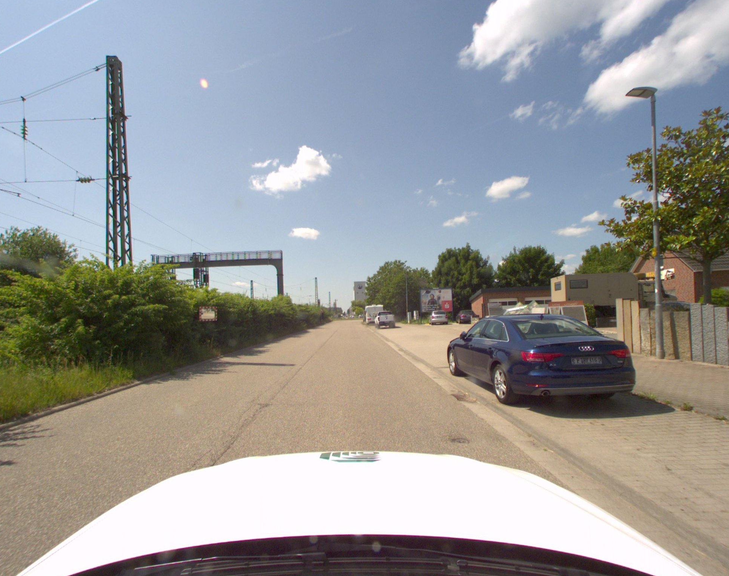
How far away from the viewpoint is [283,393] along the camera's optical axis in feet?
22.7

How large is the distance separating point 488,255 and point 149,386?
44.3m

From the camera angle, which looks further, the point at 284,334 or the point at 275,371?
the point at 284,334

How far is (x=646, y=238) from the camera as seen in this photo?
980 centimetres

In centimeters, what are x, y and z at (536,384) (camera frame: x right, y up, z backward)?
(235, -133, -507)

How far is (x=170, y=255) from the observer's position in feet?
144

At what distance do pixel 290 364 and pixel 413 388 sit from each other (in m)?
5.02

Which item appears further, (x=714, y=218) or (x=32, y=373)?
(x=714, y=218)

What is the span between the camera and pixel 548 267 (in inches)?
1738

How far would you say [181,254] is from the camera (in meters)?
43.7

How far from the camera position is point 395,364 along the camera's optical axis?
1087cm

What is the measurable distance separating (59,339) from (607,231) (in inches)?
577

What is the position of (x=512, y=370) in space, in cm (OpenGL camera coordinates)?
(231, -130, -579)

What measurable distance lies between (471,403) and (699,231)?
26.6 feet

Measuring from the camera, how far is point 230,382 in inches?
318

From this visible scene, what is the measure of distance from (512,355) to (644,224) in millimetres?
7235

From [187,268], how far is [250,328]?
2991 centimetres

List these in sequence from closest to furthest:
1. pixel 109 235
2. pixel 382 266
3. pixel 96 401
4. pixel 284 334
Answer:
1. pixel 96 401
2. pixel 109 235
3. pixel 284 334
4. pixel 382 266

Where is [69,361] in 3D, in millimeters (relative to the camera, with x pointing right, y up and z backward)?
(-6456, -1578, -7495)

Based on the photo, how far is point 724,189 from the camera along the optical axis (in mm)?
8604

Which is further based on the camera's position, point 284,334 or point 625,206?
point 284,334

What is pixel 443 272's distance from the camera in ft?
153

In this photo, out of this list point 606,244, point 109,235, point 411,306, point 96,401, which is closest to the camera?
point 96,401
